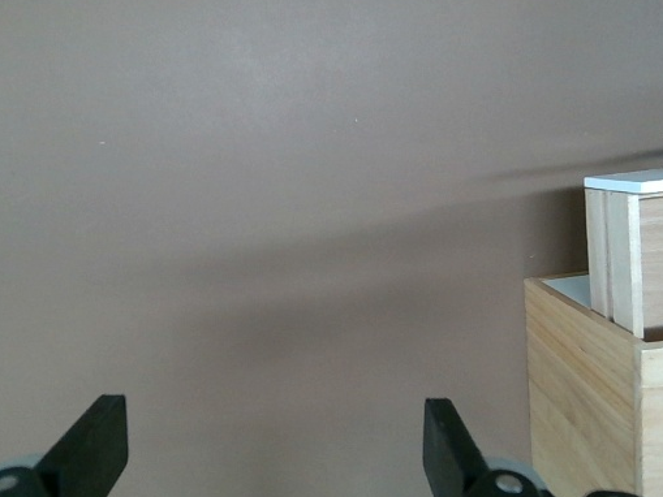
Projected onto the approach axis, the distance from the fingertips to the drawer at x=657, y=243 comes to 29 centimetres.
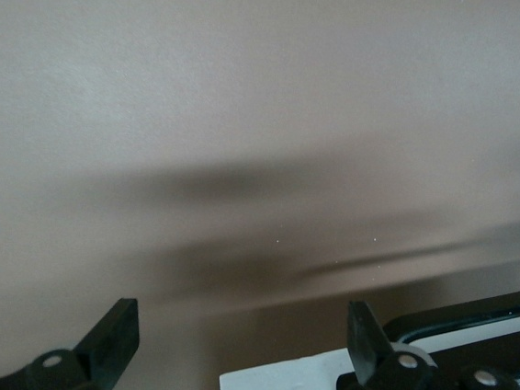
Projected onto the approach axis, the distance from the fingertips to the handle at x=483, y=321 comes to 3 centimetres.
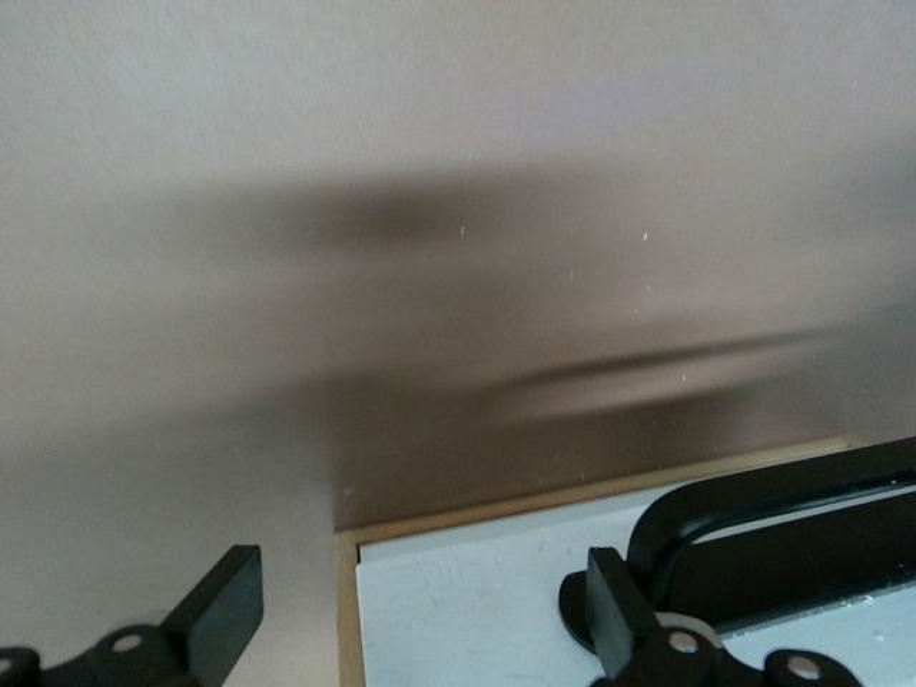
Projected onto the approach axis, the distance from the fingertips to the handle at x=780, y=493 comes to 3 centimetres.
